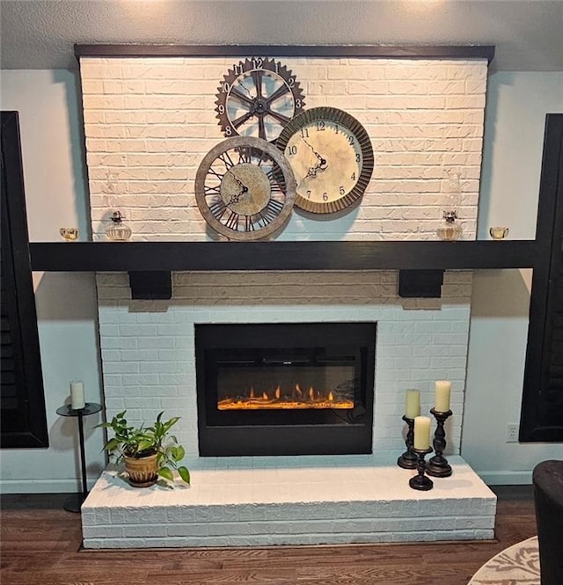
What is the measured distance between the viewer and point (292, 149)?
2561 millimetres

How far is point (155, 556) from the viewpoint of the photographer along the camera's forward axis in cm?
243

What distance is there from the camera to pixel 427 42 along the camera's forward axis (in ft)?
8.21

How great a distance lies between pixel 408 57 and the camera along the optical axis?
2.54 meters

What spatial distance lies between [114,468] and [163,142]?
171 centimetres

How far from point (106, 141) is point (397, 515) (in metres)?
2.29

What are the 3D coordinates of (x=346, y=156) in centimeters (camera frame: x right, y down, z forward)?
(32, -67, 258)

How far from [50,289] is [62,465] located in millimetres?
1022

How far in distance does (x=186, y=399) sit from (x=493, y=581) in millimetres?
1672

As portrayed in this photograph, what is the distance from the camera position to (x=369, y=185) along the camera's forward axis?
262 cm

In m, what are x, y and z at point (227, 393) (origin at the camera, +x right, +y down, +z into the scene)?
(-0.30, 0.57, 2.96)

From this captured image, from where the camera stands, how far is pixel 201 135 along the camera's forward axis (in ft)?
8.44

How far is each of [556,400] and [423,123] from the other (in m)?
1.73

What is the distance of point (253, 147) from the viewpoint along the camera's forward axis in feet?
8.25

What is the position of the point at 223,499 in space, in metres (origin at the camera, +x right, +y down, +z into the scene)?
(-0.27, 0.98, 2.50)

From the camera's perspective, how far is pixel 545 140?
9.09 ft

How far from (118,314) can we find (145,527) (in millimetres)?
1050

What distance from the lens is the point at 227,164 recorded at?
256 centimetres
